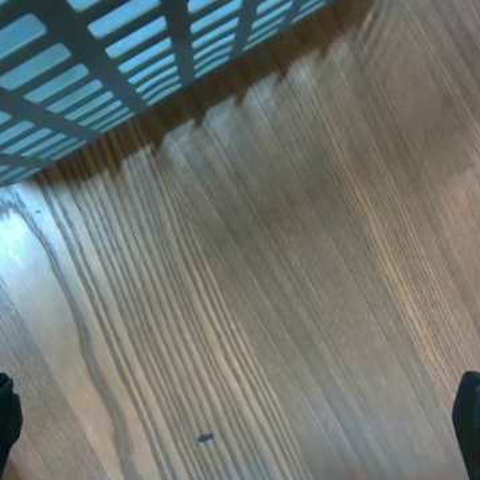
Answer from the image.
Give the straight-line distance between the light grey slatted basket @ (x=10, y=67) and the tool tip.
12.5 cm
